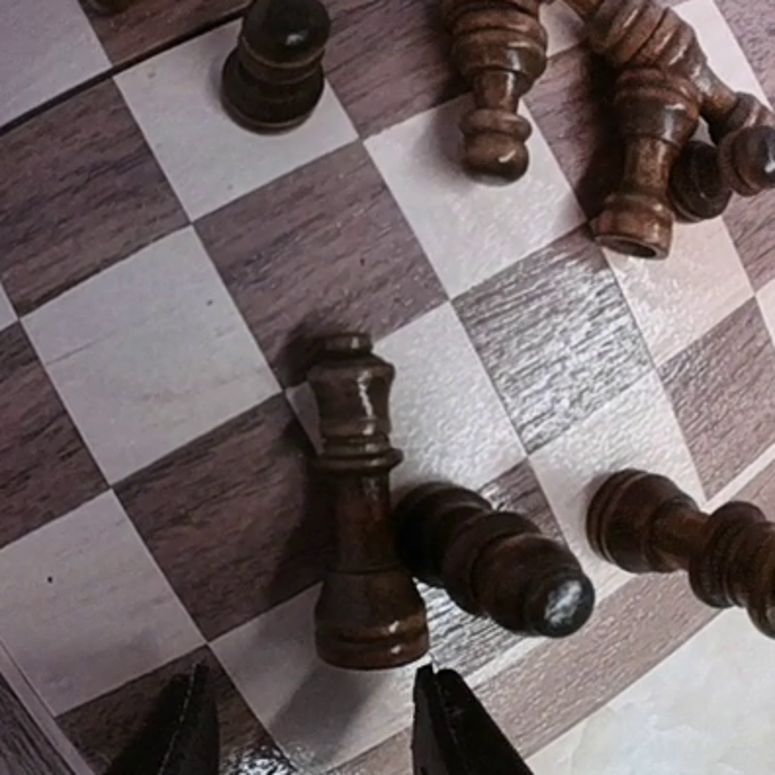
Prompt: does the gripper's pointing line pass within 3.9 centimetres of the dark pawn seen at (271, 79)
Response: No.

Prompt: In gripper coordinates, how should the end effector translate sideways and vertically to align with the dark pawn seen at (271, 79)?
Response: Left: 0.6 centimetres, then up: 8.2 centimetres.

